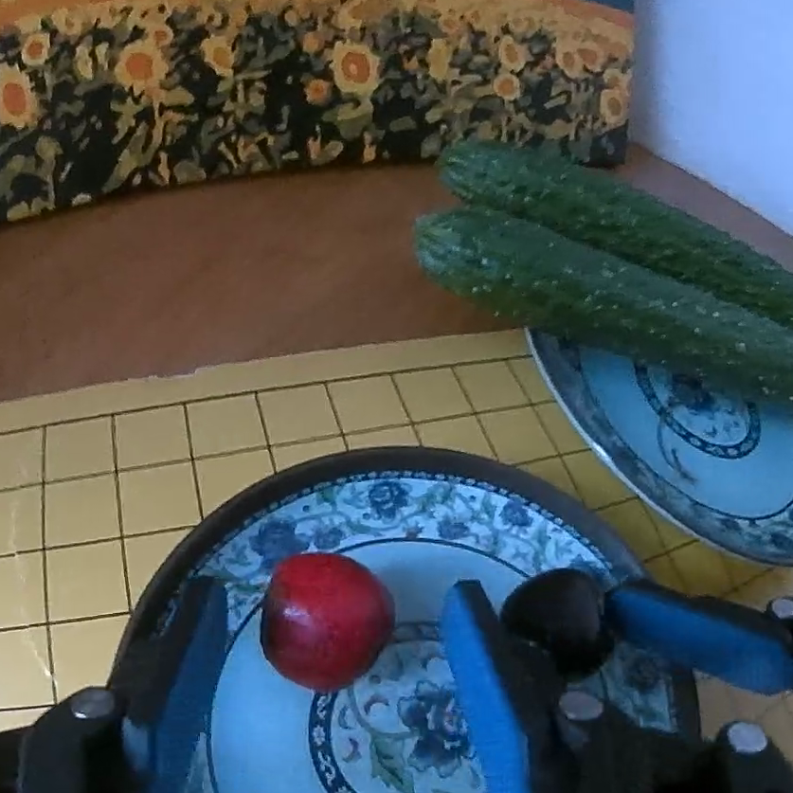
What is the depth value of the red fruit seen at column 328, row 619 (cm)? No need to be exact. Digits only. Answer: 12
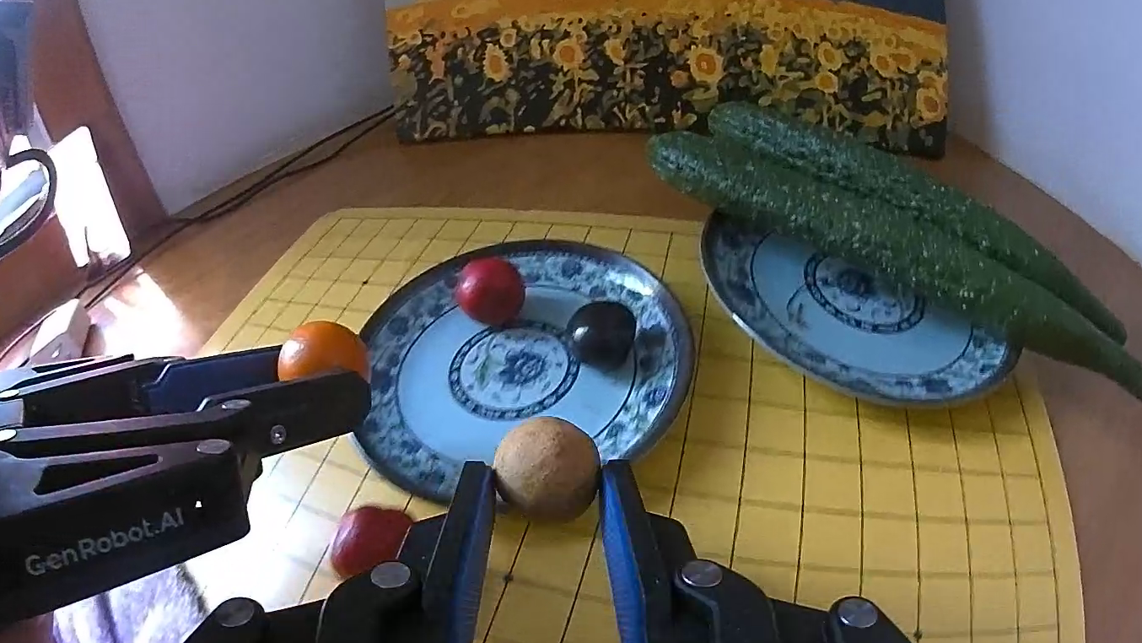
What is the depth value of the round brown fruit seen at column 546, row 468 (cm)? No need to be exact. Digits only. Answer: 11
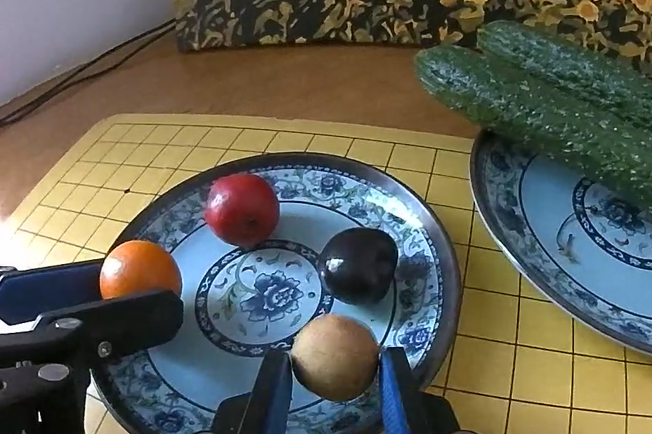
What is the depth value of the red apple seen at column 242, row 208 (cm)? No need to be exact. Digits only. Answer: 17
